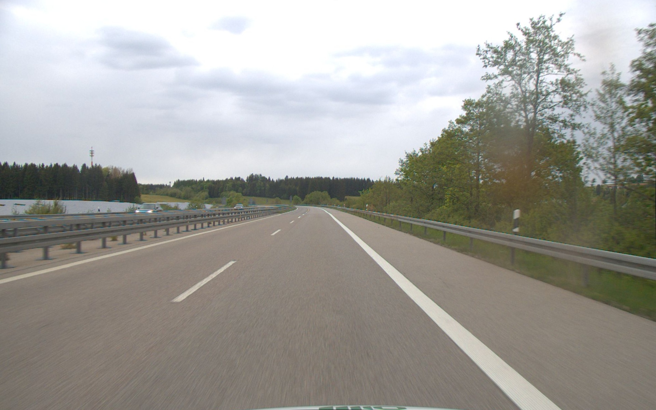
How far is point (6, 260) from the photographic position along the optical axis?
41.6 feet

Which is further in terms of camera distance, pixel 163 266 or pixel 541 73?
pixel 541 73

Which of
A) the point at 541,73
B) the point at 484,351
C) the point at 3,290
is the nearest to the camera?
the point at 484,351

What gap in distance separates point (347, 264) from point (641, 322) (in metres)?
7.71

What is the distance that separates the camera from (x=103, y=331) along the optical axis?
21.3 feet

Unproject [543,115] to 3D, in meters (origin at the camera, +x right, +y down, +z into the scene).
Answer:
(12.91, -5.03, 33.97)

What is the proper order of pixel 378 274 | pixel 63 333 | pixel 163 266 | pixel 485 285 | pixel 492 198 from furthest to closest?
1. pixel 492 198
2. pixel 163 266
3. pixel 378 274
4. pixel 485 285
5. pixel 63 333

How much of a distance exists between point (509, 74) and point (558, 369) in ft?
92.3

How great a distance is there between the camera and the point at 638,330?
7009 millimetres

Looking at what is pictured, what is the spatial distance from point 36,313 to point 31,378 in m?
2.99

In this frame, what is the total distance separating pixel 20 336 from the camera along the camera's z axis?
6.19 metres

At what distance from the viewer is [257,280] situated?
434 inches

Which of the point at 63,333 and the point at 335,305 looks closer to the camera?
the point at 63,333

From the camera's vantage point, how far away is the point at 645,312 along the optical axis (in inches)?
324

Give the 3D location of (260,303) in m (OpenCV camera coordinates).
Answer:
(-1.13, 1.50, 8.50)

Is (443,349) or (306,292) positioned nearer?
(443,349)

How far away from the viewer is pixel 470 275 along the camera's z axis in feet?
40.0

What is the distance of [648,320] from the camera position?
7.64m

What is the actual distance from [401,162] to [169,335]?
67379mm

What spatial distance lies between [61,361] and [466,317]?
16.4ft

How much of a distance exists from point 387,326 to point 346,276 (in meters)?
4.67

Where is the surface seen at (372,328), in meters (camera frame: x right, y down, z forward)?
(0.49, 1.52, 6.92)

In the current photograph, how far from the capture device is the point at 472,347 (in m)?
6.02
